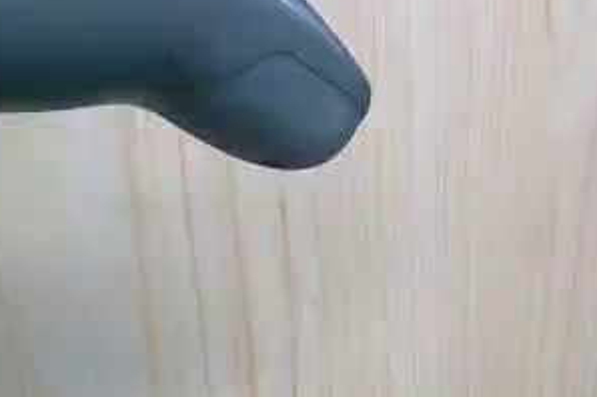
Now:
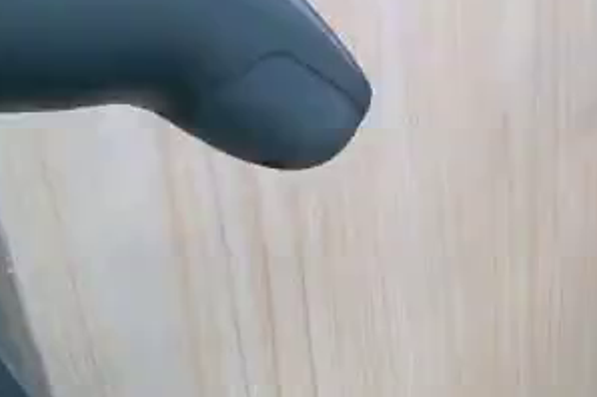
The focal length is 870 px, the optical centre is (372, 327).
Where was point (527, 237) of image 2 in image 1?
[563, 324]
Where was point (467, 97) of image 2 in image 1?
[508, 177]
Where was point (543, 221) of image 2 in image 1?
[584, 306]
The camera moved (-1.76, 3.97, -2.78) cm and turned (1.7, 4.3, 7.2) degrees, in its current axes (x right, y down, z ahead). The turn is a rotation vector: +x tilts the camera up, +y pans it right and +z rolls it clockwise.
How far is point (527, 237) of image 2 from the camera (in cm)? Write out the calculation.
Same point in image 1: (563, 324)
Lens distortion: small
Without the rotation = (563, 324) rotated by (-1.7, -4.3, -7.2) degrees = (495, 330)
Parallax in y = 330 - 237 = 93 px
Pixels from centre = 330 - 327 = 3 px
Depth = (focal length × move down - pixels from centre × move ahead) / parallax = (870 × 3.97 - 3 × (-2.78)) / 93 = (3453.9 - (-8.34)) / 93 = 3462.24 / 93 = 37.2 cm
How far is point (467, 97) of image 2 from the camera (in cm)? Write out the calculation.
Same point in image 1: (508, 177)
Lens distortion: small
Without the rotation = (508, 177) rotated by (-1.7, -4.3, -7.2) degrees = (423, 193)
Parallax in y = 193 - 97 = 96 px
Pixels from centre = 193 - 327 = -134 px
Depth = (focal length × move down - pixels from centre × move ahead) / parallax = (870 × 3.97 - (-134) × (-2.78)) / 96 = (3453.9 - 372.52) / 96 = 3081.38 / 96 = 32.1 cm
